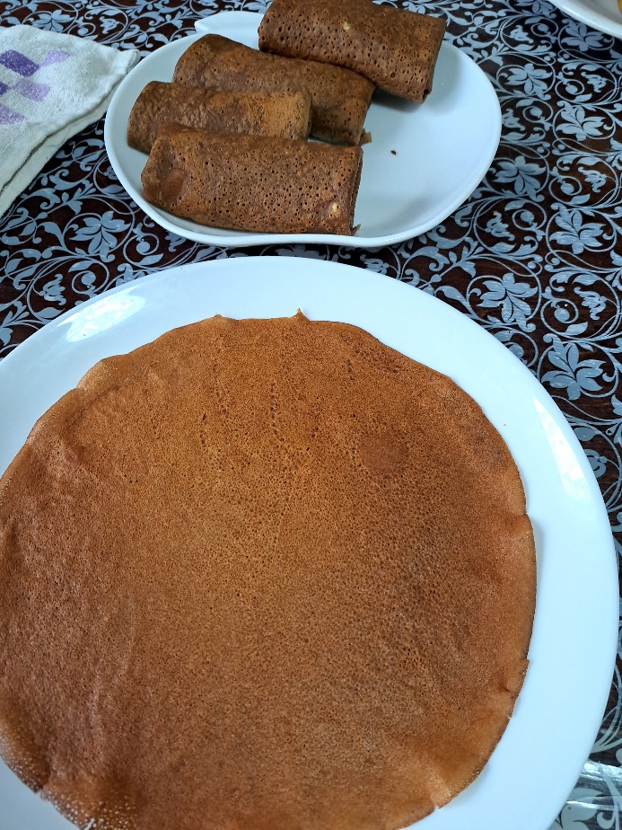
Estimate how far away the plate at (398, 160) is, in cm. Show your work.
Endpoints: (103, 131), (500, 128)
Actual size ≈ 24.2 cm
Apparent size = sqrt((500 - 103)^2 + (131 - 128)^2) = 397 px
Focal length ≈ 580 px
Distance from the camera = focal length * actual size / apparent size = 580 * 24.2 / 397 = 35.4 cm
